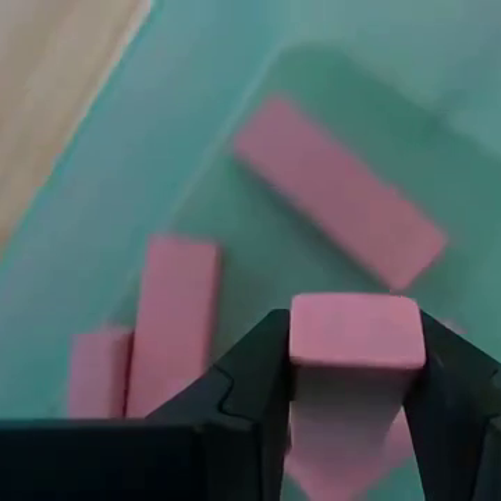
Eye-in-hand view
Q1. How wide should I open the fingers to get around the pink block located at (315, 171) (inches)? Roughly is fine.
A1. 1 inch

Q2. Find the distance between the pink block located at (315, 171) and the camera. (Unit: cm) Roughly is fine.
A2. 15 centimeters

